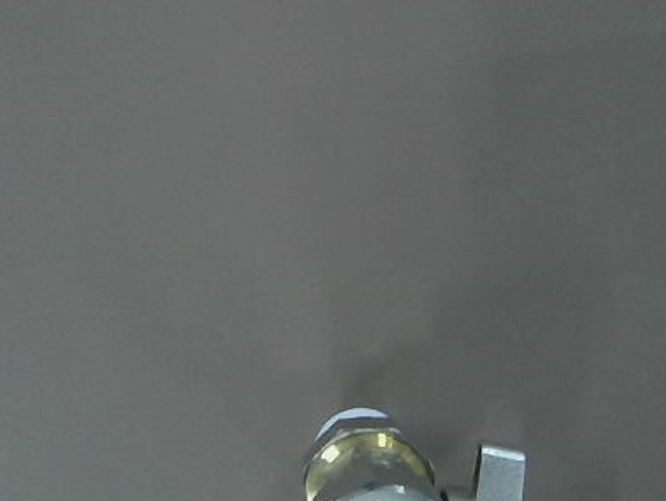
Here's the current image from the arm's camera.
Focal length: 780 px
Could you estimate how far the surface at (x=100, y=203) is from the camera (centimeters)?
26.6
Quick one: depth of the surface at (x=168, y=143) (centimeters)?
26.5
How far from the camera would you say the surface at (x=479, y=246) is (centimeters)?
27.4
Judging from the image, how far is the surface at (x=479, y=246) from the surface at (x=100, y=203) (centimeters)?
13.1
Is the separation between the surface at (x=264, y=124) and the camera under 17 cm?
No
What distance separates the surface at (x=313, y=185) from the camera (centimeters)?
26.9
